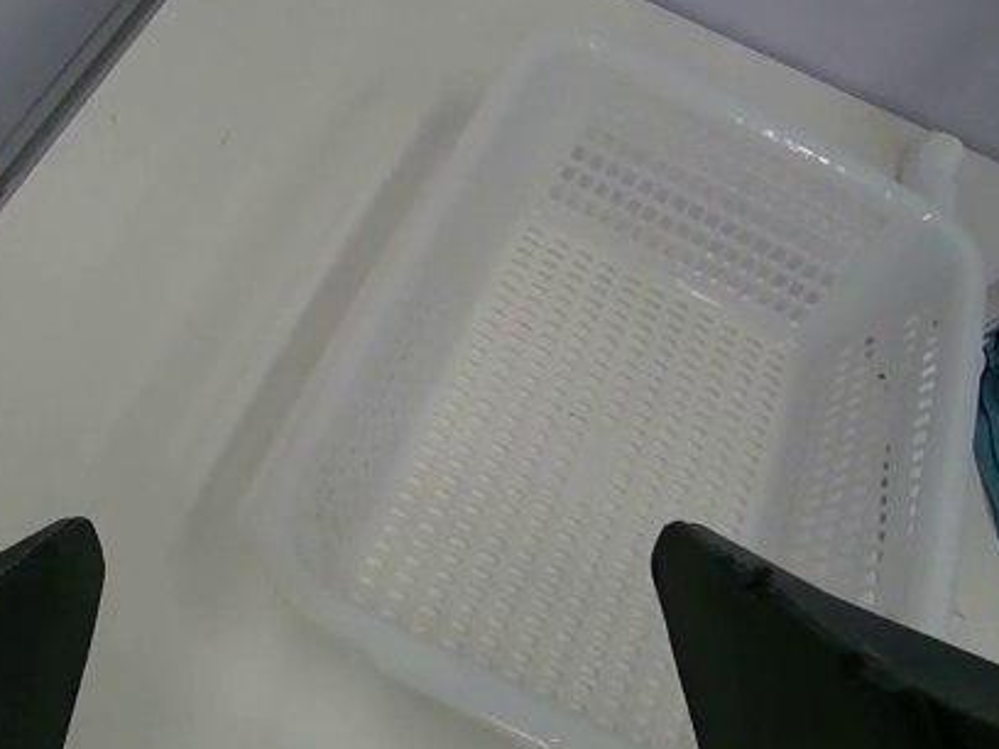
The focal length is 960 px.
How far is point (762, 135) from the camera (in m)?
0.491
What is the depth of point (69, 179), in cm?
50.4
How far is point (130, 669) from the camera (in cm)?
40.0
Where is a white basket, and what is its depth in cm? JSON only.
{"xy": [652, 309], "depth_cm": 54.8}
